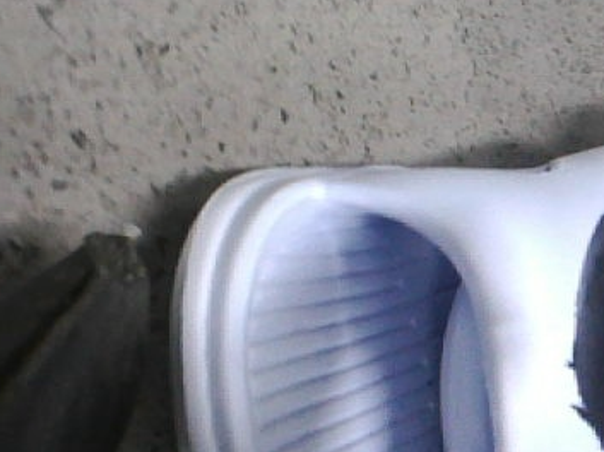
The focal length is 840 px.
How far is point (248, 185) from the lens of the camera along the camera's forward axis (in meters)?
0.145

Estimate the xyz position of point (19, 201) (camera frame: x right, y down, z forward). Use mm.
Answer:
(-45, -4, 140)

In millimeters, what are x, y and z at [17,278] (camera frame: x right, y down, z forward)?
(-44, 8, 139)

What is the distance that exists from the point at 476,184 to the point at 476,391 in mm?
37

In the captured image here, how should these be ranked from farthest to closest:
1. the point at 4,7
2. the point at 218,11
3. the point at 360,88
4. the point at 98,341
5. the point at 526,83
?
the point at 526,83, the point at 360,88, the point at 218,11, the point at 4,7, the point at 98,341

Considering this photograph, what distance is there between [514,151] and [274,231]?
4.78 inches

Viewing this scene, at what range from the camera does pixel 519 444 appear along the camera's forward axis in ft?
0.465

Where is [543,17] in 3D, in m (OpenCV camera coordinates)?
(0.079, -0.068, 0.265)

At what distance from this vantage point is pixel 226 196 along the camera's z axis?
142mm

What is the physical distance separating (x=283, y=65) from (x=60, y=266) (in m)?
0.096

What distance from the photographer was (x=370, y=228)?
0.155 metres

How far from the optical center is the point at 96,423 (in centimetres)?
10.1

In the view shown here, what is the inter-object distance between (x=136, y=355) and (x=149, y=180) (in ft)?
0.169

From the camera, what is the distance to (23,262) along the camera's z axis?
0.457ft

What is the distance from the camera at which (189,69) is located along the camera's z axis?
0.546 feet

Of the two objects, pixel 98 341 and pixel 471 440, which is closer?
pixel 98 341

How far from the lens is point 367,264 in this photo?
0.153 metres

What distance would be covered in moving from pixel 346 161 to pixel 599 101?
131 millimetres

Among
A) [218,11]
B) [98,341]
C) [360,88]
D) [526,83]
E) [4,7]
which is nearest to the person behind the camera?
[98,341]

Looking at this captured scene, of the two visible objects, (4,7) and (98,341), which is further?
(4,7)

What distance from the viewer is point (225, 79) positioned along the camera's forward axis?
172 mm

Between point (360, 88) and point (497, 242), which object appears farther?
point (360, 88)

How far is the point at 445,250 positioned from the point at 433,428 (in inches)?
1.48
